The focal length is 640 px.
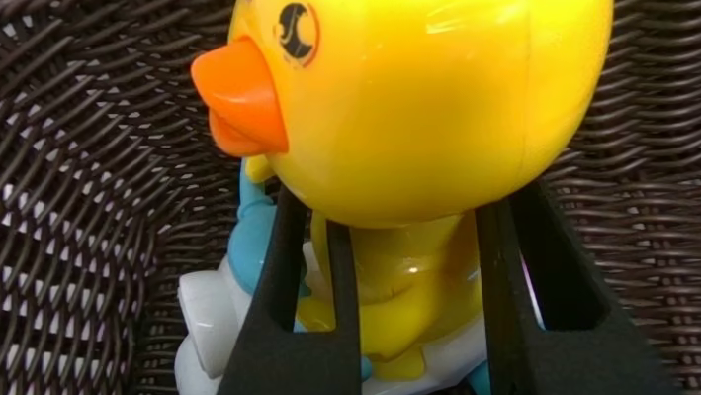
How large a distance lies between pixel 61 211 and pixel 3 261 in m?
0.026

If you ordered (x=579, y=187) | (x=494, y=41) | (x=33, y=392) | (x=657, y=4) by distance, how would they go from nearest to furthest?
1. (x=494, y=41)
2. (x=657, y=4)
3. (x=33, y=392)
4. (x=579, y=187)

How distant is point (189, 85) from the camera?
0.652ft

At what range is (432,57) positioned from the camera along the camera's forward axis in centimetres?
7.6

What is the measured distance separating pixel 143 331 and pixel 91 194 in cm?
5.3

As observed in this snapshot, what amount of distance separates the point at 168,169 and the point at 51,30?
6.7 cm

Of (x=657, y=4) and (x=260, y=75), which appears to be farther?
(x=657, y=4)

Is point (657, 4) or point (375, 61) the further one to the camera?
point (657, 4)

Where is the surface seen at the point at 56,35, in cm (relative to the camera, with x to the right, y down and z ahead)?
(-8.6, -4.8, 18.4)

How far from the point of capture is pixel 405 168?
0.087 metres

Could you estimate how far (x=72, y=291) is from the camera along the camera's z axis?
0.690 ft

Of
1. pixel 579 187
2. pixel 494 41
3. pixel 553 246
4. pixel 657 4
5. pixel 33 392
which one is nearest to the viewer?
pixel 494 41

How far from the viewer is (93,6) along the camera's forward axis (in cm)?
17.6

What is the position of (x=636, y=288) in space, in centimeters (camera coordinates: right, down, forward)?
(8.7, 2.7, 19.5)

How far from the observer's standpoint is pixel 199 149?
8.93 inches

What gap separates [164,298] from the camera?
0.777ft

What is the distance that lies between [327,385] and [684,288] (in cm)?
15.1

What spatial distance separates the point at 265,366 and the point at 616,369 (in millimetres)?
44

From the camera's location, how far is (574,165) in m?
0.211

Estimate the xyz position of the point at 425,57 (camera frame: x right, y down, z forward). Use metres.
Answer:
(0.009, -0.017, 0.076)

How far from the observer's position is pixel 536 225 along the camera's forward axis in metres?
0.106

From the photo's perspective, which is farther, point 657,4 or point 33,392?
point 33,392

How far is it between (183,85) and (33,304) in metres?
0.081
